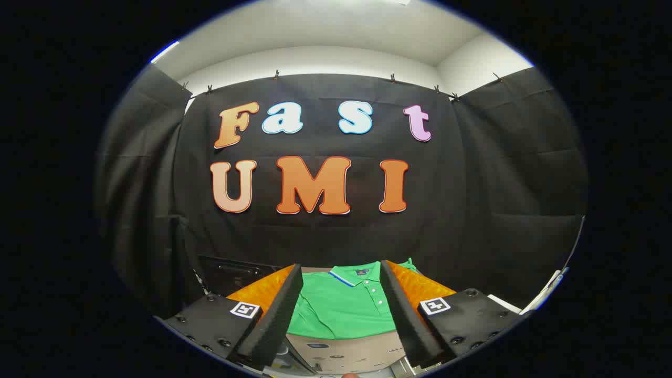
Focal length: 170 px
### distance from camera to point column 355, row 235?
0.894 m, roughly.

### What's the distance from my viewpoint to point column 427, row 262?
Around 0.923 m.

### Depth estimate for point column 264, row 136, please.
Approximately 0.853 m.

### I want to know how far point column 473, row 200 is from the camera.
Around 0.907 m.

### Compute the depth of point column 420, row 205 in camera coordinates.
It's about 0.917 m away.

### Not the pixel distance, the real one: how far is point column 427, row 262 from point column 473, row 200?
Looks like 0.587 m.

### Depth reading at point column 372, row 226?
Roughly 0.898 m.

